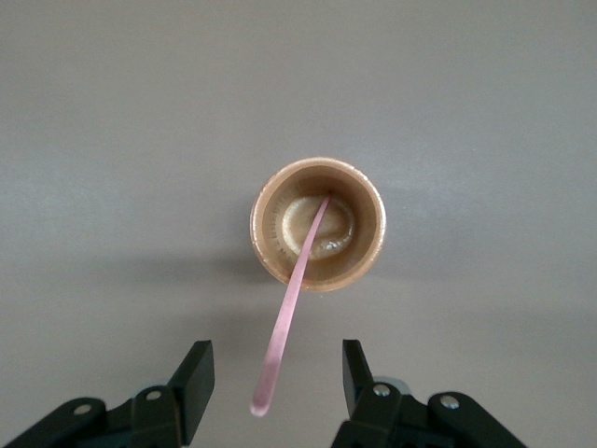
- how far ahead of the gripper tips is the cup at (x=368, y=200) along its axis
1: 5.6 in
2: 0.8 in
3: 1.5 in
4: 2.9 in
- 4: 2.9 in
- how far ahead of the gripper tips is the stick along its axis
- 0.9 in
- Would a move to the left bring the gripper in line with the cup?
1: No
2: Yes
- 1: No
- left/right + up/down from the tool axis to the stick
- Right: 0.2 in and up: 0.5 in
